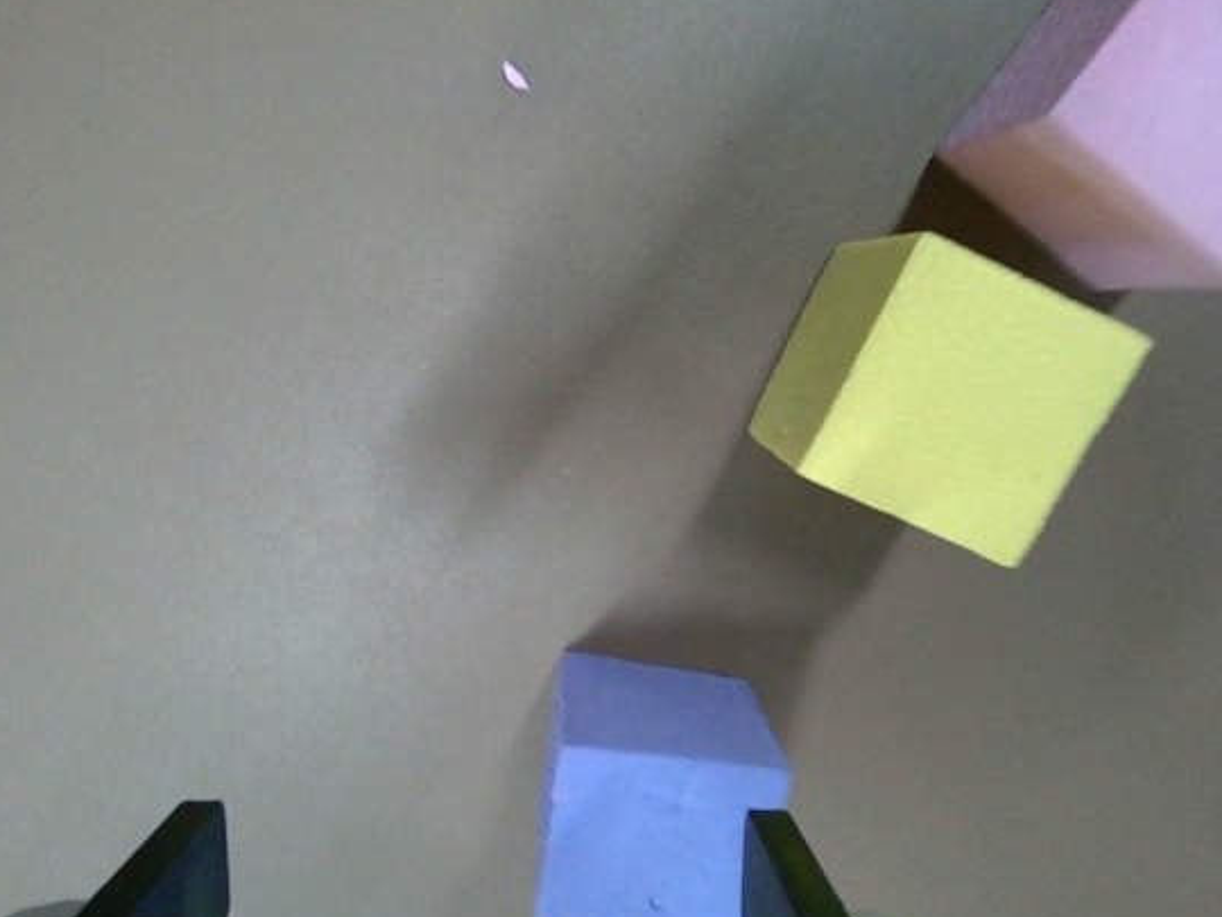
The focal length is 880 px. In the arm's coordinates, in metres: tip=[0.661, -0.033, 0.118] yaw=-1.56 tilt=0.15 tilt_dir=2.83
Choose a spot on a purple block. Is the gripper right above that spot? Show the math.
Purple block: at (661, 752)
Spot straight below the gripper: (526, 628)
Error right in the image ≈ 0.040 m
Error up in the image ≈ -0.015 m
Image right, in the arm's axes = (cos(yaw), sin(yaw)) = (cos(-1.56), sin(-1.56)) = (0.011, -1.000)
Image up, in the arm's axes = (-sin(yaw), cos(yaw)) = (1.000, 0.011)
Move = error right * image right + error up * image up = 0.040 * (0.011, -1.000) + (-0.015) * (1.000, 0.011) = (-0.015, -0.040) m
Target = tip + move = (0.661, -0.033) + (-0.015, -0.040) = (0.646, -0.073) m
Distance to move = sqrt((-0.015)^2 + (-0.040)^2) = 0.043 m
Lined up (within 0.02 m)? 0.043 >= 0.02, so no
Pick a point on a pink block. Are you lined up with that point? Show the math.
Pink block: at (1109, 139)
Spot straight below the gripper: (526, 628)
Error right in the image ≈ 0.135 m
Error up in the image ≈ 0.134 m
Image right, in the arm's axes = (cos(yaw), sin(yaw)) = (cos(-1.56), sin(-1.56)) = (0.011, -1.000)
Image up, in the arm's axes = (-sin(yaw), cos(yaw)) = (1.000, 0.011)
Move = error right * image right + error up * image up = 0.135 * (0.011, -1.000) + 0.134 * (1.000, 0.011) = (0.135, -0.134) m
Target = tip + move = (0.661, -0.033) + (0.135, -0.134) = (0.796, -0.167) m
Distance to move = sqrt(0.135^2 + (-0.134)^2) = 0.190 m
Lined up (within 0.02 m)? 0.190 >= 0.02, so no
